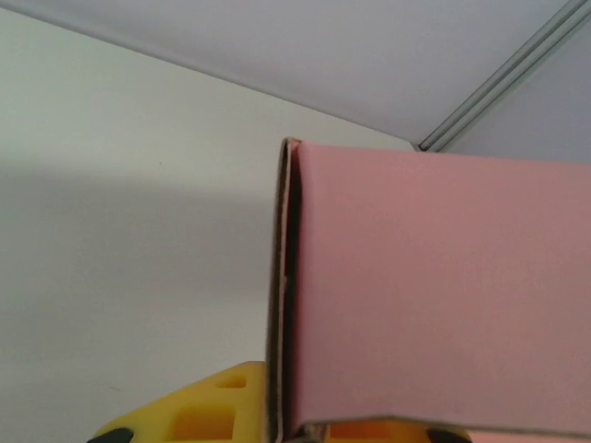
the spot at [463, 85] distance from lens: 78.9 centimetres
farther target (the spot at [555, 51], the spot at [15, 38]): The spot at [555, 51]
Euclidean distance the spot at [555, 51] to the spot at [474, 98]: 14.1 centimetres
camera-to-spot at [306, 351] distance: 5.1 centimetres
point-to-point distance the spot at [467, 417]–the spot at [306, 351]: 1.9 centimetres
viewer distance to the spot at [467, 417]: 4.9 centimetres
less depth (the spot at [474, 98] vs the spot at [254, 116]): The spot at [254, 116]
